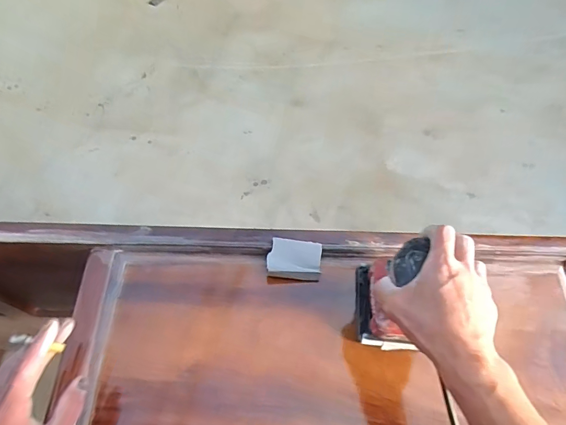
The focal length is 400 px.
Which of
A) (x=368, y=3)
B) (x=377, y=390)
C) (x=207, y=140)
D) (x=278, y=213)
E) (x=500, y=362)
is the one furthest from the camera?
(x=368, y=3)

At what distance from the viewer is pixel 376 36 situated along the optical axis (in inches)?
99.93

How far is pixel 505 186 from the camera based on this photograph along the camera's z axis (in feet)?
5.201

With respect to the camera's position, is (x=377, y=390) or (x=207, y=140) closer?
(x=377, y=390)

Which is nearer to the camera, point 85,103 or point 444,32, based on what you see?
point 85,103

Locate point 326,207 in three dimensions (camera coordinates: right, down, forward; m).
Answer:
(0.170, -0.019, 1.545)

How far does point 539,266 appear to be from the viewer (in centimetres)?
54.0

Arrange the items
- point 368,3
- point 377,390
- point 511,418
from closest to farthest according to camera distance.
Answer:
point 511,418 < point 377,390 < point 368,3

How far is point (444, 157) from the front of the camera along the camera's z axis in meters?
1.689

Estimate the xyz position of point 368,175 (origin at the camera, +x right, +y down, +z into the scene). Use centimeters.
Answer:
(35.1, -15.3, 163.3)

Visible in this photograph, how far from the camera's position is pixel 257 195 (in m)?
1.568

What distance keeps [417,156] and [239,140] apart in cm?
76.3

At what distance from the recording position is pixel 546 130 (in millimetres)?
1707

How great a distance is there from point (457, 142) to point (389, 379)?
1.495 meters

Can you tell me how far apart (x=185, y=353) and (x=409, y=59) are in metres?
1.930

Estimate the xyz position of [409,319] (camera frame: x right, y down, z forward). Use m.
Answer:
(0.115, 0.097, 0.361)

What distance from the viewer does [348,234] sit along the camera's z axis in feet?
1.773

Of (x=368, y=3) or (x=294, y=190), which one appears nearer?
(x=294, y=190)

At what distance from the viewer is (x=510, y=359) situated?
1.599 feet

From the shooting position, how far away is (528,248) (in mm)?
547

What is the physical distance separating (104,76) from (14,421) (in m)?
1.736

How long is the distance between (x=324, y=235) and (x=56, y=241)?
0.348 meters

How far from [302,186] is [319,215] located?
0.152 metres
